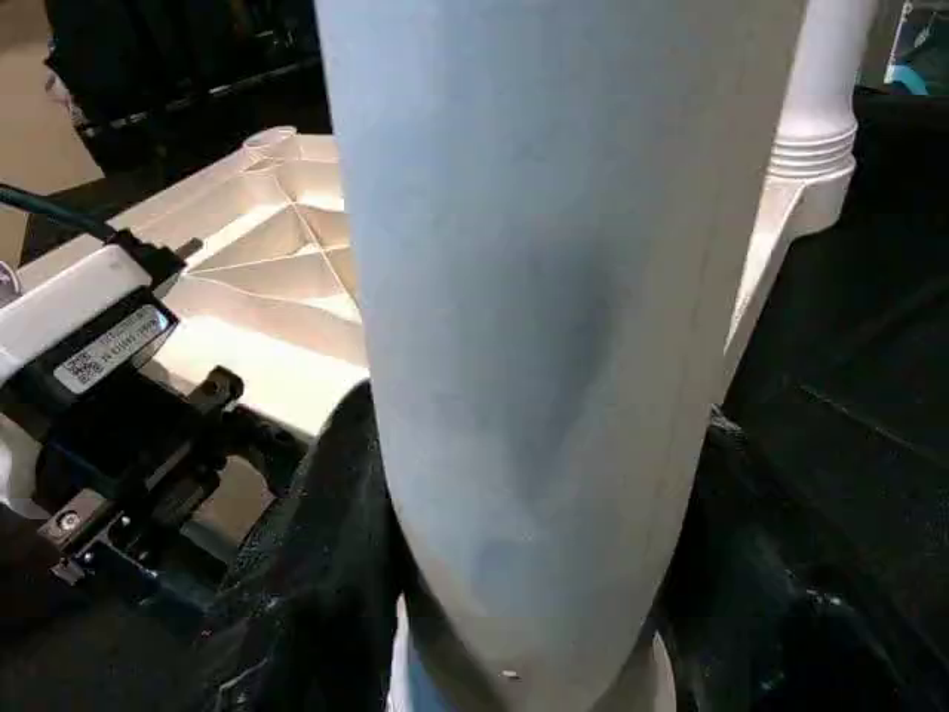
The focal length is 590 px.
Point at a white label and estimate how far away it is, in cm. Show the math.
Pixel: (83, 370)
Edge pixels: (64, 384), (162, 313)
Span in pixels = sqrt((162 - 64)^2 + (384 - 313)^2) = 121 px
Real span ≈ 3.7 cm
Depth = focal length * real span / span in pixels = 590 * 3.7 / 121 = 18.0 cm
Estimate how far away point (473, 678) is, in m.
0.078
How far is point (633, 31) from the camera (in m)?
0.041
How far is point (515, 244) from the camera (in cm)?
4.7
